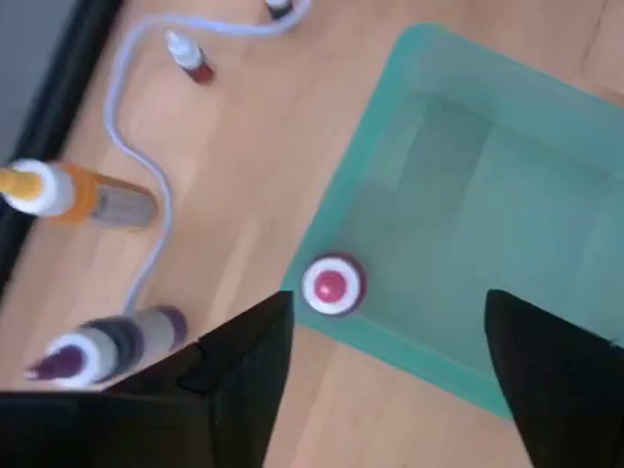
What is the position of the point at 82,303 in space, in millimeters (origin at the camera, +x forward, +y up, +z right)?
(320, -50, -165)

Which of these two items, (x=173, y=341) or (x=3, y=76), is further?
(x=3, y=76)

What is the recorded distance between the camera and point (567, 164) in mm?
281

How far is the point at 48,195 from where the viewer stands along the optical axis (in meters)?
0.226

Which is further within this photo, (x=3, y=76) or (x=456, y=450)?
(x=3, y=76)

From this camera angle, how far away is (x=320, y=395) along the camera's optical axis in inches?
11.56

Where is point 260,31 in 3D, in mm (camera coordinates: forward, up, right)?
(314, 148, -37)

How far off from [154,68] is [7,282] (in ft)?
0.624

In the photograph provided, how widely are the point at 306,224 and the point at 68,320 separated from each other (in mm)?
186

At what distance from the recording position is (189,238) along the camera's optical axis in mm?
314

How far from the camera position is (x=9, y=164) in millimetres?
323

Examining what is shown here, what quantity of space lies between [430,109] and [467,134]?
32 mm

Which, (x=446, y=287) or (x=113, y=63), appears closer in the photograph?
(x=446, y=287)

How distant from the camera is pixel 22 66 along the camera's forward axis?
332mm

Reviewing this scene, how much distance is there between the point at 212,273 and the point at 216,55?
0.161 m

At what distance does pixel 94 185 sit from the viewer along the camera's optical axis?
250 millimetres

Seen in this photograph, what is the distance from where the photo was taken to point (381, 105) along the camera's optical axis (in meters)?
0.296

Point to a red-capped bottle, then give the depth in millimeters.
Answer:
(332, 285), 198 millimeters
